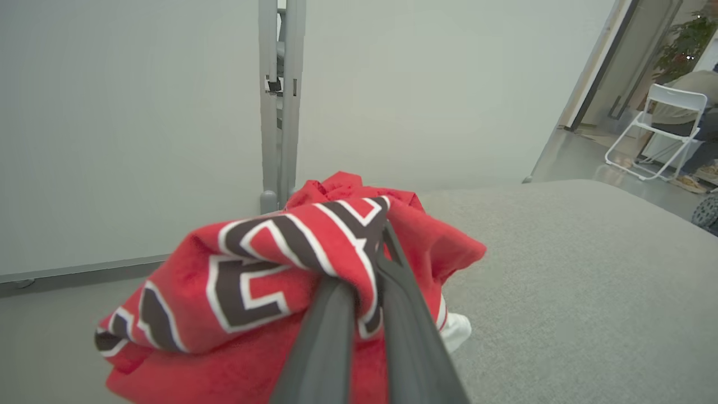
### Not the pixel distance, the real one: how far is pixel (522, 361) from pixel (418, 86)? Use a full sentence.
The 3D distance between pixel (522, 361) and pixel (418, 86) comes to 65.2 cm.

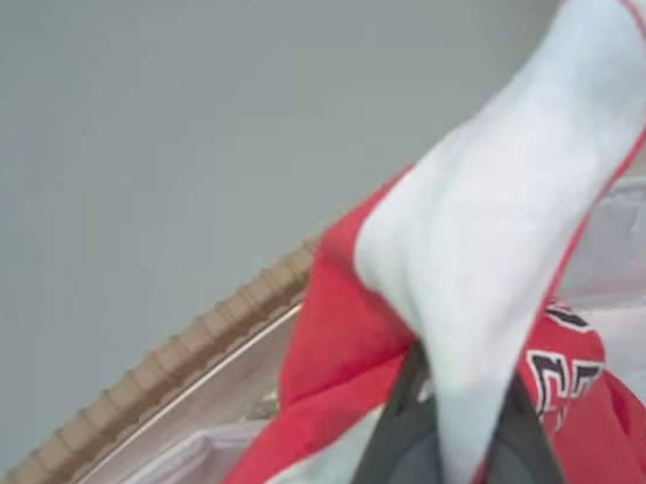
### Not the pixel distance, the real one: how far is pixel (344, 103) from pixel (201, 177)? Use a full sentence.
The 3D distance between pixel (344, 103) and pixel (201, 177) comes to 9.5 cm.

